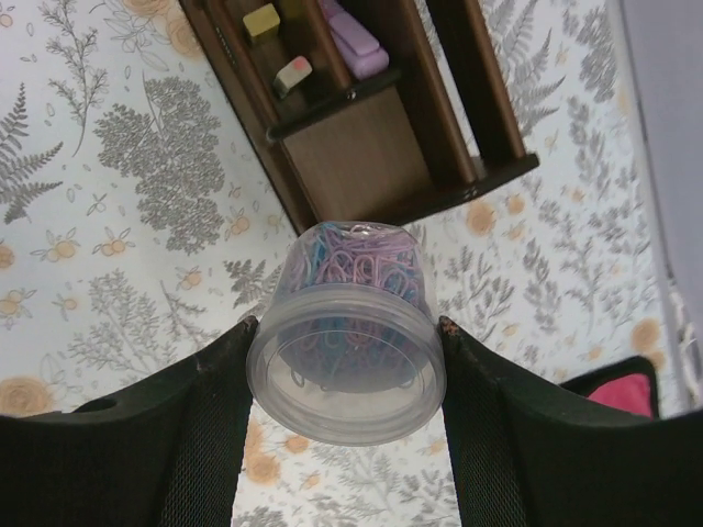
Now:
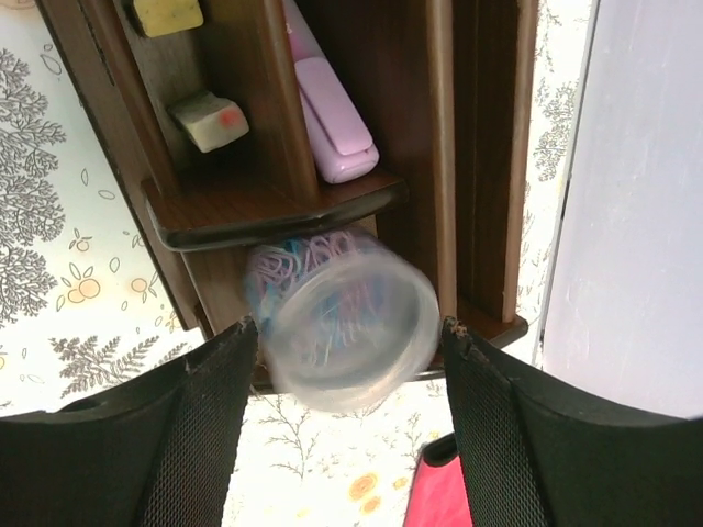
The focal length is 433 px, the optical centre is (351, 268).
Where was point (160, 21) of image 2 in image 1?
[257, 26]
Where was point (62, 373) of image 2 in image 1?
[232, 289]
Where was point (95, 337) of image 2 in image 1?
[249, 261]
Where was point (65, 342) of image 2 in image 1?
[232, 264]
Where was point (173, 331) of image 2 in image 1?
hidden
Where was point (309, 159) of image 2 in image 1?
[340, 61]
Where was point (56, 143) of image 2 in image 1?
[216, 128]
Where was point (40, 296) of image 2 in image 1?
[215, 231]
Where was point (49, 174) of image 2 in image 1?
[214, 148]
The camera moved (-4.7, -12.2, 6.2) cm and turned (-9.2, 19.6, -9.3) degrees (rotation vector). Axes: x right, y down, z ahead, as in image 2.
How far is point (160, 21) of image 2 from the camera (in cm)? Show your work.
Same point in image 1: (257, 26)
Lens distortion: small
Without the rotation = (257, 26) rotated by (9.2, -19.6, 9.3) degrees = (120, -150)
Shift in y = -150 − 21 = -171 px
Pixels from centre = -150 − 268 = -418 px
Depth = (focal length × move down − pixels from centre × move ahead) / shift = (433 × (-12.2) − (-418) × 6.2) / (-171) = (-5282.6 − (-2591.6)) / (-171) = -2691 / (-171) = 15.7 cm
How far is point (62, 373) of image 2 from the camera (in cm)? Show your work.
Same point in image 1: (232, 289)
Lens distortion: small
Without the rotation = (232, 289) rotated by (9.2, -19.6, 9.3) degrees = (50, 179)
Shift in y = 179 − 373 = -194 px
Pixels from centre = 179 − 268 = -89 px
Depth = (focal length × move down − pixels from centre × move ahead) / shift = (433 × (-12.2) − (-89) × 6.2) / (-194) = (-5282.6 − (-551.8)) / (-194) = -4730.8 / (-194) = 24.4 cm
